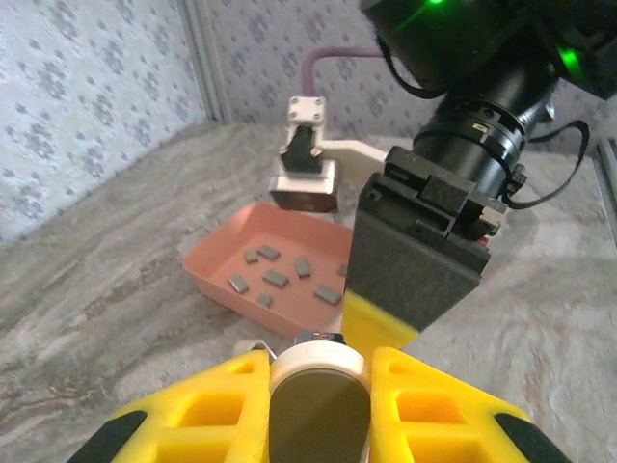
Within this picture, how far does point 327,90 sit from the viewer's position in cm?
72.1

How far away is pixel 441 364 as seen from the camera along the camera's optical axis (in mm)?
319

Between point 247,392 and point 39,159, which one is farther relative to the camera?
point 39,159

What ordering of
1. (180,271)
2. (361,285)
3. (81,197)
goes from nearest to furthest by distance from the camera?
(361,285) < (180,271) < (81,197)

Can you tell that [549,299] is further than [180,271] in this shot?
No

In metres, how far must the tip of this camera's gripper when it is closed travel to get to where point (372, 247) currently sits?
0.079

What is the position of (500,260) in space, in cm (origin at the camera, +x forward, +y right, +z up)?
(40.8, 20.3, -3.1)

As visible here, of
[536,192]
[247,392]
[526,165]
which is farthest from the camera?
[526,165]

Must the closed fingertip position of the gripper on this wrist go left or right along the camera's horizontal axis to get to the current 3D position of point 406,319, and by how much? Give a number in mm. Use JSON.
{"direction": "right", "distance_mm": 37}

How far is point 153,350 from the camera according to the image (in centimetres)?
35.4

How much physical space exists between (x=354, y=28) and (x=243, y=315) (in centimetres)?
52.2

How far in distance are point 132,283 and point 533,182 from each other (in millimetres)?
531

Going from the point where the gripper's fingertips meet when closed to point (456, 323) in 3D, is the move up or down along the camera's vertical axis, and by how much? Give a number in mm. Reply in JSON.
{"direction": "down", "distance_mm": 50}

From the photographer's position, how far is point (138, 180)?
0.616 m

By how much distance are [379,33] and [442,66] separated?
37 millimetres

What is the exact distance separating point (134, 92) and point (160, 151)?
10.9 centimetres

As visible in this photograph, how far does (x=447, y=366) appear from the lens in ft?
1.040

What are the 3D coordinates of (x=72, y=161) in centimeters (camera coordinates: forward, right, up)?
(57.4, -36.8, 10.8)

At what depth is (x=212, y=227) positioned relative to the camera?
499 millimetres

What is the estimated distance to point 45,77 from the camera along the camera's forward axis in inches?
20.44

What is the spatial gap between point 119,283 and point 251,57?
0.524 meters

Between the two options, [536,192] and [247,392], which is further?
[536,192]

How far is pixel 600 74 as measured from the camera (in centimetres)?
18.8

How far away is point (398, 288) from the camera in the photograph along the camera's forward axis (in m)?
0.157

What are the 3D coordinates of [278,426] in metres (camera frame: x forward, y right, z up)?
(0.083, -0.008, -0.043)

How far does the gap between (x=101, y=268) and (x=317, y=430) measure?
1.470 feet

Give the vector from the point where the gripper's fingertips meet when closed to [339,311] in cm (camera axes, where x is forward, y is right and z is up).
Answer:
(27.7, 2.5, -4.2)
